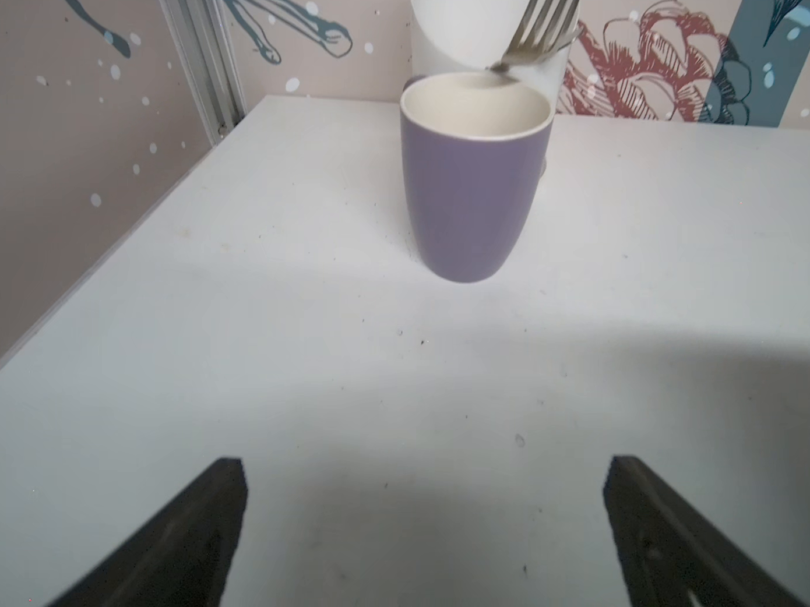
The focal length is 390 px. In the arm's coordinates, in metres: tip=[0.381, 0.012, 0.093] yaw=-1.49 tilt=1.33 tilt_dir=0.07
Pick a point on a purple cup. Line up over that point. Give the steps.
Purple cup: pixel (471, 192)
Going straight down, the gripper lands at: (424, 568)
Gap right in the image ≈ 0.023 m
Gap up in the image ≈ 0.130 m
Image right, in the arm's axes = (cos(yaw), sin(yaw)) = (cos(-1.49), sin(-1.49)) = (0.081, -0.997)
Image up, in the arm's axes = (-sin(yaw), cos(yaw)) = (0.997, 0.081)
Move = gap right × image right + gap up × image up = 0.023 × (0.081, -0.997) + 0.130 × (0.997, 0.081) = (0.131, -0.012) m
Target = tip + move = (0.381, 0.012) + (0.131, -0.012) = (0.512, 0.000) m
Distance to move = √(0.131² + (-0.012)²) = 0.132 m
Lined up before moving (within 0.02 m)? 0.132 ≥ 0.02, so no
